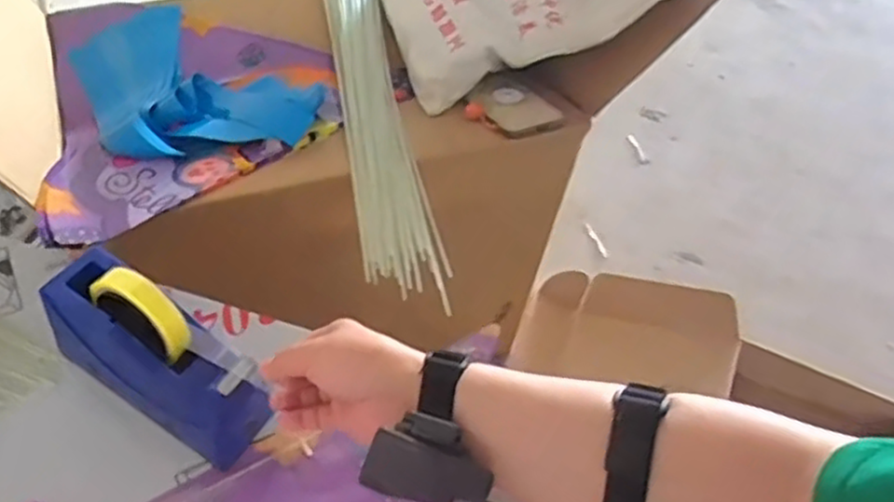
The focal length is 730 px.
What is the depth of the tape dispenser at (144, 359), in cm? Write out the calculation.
Edges: (51, 278), (261, 431)
True size ≈ 21.7 cm
Size in pixels = √((261 − 51)² + (431 − 278)²) = 260 px
Depth = focal length × true size / size in pixels = 730 × 21.7 / 260 = 60.9 cm
